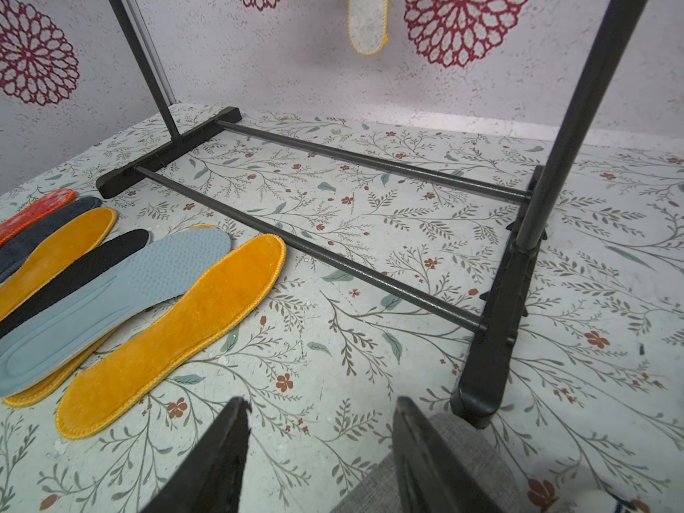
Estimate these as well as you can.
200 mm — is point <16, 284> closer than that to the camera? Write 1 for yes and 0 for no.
0
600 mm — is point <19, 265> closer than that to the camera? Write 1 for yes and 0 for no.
1
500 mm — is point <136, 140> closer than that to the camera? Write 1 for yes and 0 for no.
0
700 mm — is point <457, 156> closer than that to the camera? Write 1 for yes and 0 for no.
1
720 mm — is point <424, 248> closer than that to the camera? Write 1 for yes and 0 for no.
1
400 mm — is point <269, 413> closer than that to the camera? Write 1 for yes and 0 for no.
1
